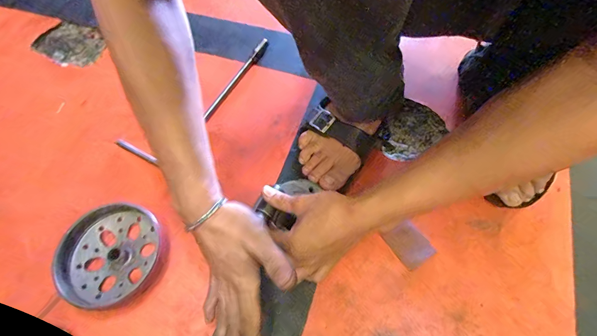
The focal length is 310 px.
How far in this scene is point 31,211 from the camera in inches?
19.37

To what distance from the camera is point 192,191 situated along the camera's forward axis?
0.988 ft

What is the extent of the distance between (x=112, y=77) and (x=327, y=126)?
45.9 centimetres

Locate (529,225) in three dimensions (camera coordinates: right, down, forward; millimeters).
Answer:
(316, 79, 431)

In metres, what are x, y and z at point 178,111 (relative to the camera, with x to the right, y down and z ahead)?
(-0.115, -0.054, 0.296)

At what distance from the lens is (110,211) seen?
452 mm

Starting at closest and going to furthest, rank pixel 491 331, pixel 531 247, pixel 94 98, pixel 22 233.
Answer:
pixel 491 331 → pixel 531 247 → pixel 22 233 → pixel 94 98

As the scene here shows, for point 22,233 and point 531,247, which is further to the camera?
point 22,233

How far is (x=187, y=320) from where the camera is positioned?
39.7 centimetres

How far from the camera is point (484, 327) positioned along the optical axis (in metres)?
0.380

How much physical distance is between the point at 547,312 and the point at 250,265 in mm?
368

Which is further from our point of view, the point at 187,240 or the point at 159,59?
the point at 187,240

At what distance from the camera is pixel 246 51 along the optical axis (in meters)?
0.589

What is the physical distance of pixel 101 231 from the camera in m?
0.445

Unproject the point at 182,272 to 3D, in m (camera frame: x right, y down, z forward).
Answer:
(-0.157, 0.141, 0.421)

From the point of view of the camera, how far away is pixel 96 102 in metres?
0.587

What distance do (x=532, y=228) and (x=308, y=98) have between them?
383 millimetres

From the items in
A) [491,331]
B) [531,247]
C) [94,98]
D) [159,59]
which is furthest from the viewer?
[94,98]

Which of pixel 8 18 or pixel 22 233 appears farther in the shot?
pixel 8 18

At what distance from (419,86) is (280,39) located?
280 millimetres

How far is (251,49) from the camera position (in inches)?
23.24

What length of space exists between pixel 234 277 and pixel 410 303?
23.4cm

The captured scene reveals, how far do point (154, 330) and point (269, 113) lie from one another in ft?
1.186
